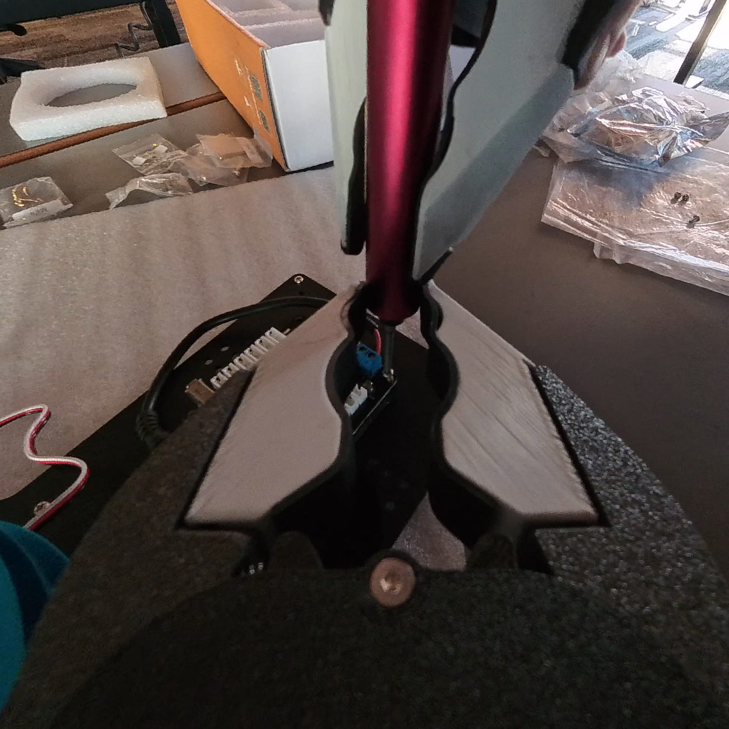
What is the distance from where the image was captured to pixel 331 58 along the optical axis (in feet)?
0.35

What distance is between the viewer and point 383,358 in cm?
16.9

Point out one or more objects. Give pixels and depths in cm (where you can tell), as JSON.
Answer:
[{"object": "open orange-and-white box", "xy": [243, 35], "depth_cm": 25.5}, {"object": "white foam ring", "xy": [86, 101]}, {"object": "blue terminal block", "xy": [368, 358], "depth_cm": 16.8}, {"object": "small circuit board", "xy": [370, 391], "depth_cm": 17.0}, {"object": "white foam sheet", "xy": [106, 289], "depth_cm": 24.6}, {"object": "red screwdriver", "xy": [403, 101], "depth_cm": 8.7}]

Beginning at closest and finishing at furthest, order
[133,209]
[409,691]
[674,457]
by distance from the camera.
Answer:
[409,691], [674,457], [133,209]

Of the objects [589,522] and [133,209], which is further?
[133,209]

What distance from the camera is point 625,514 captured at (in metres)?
0.06

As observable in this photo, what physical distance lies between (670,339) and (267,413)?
0.23 m

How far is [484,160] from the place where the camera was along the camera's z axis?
93mm

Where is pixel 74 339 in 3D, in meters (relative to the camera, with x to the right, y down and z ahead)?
(-0.154, -0.016, 0.226)

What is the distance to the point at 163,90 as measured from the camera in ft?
1.33

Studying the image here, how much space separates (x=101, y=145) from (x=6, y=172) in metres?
0.07

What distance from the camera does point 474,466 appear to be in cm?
7.2

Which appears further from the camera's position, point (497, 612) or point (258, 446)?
point (258, 446)

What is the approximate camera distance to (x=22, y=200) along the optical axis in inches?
11.80

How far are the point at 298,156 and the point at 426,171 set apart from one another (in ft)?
0.79

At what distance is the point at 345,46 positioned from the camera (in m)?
0.10

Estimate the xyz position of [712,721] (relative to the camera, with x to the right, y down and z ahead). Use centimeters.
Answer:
(3.6, 3.6, 4.1)

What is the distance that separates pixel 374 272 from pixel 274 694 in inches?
4.12
